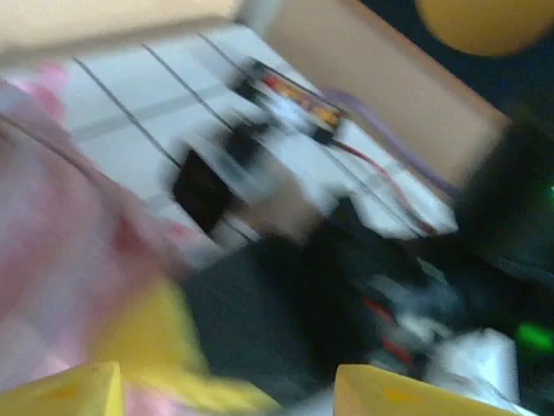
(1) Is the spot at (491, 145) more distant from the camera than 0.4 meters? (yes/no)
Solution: no
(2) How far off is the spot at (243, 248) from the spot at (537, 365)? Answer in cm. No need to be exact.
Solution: 14
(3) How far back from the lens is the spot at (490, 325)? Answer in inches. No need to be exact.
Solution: 10
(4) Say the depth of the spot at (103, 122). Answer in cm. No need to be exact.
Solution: 54
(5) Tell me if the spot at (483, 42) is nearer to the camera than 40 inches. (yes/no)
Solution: yes
